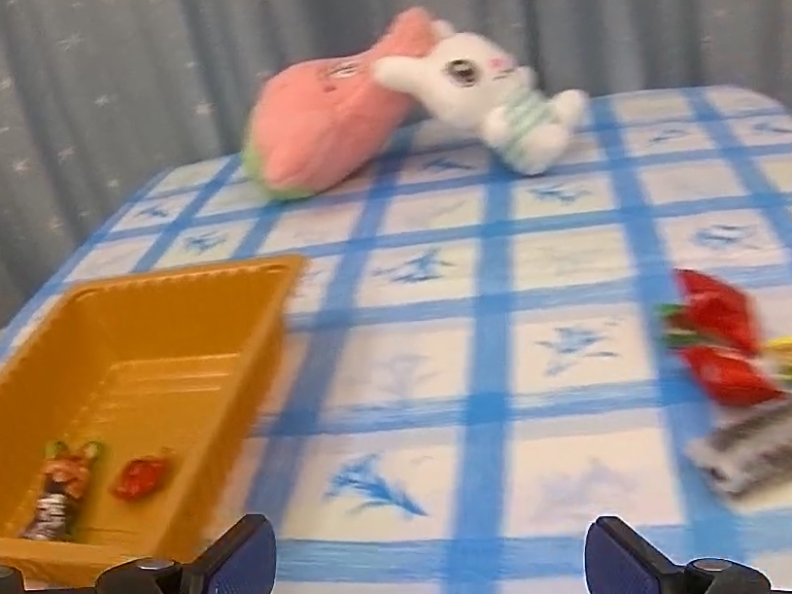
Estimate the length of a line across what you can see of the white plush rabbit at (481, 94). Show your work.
Actual size ≈ 15.9 cm
Opposite edges: (415, 57), (568, 142)
Apparent size = √((568 − 415)² + (142 − 57)²) = 175 px
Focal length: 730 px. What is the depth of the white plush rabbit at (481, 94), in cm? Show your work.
Depth = focal length × actual size / apparent size = 730 × 15.9 / 175 = 66.3 cm
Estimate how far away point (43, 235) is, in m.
1.061
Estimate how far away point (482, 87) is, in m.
0.621
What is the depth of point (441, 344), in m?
0.487
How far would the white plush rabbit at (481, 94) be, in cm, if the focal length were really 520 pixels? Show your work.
Depth = focal length × actual size / apparent size = 520 × 15.9 / 175 = 47.2 cm
